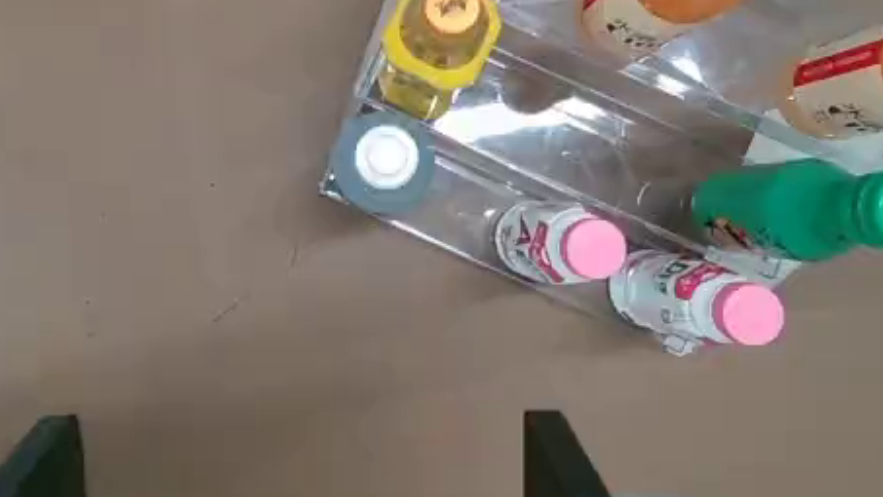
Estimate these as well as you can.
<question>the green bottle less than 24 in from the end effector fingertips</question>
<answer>Yep.</answer>
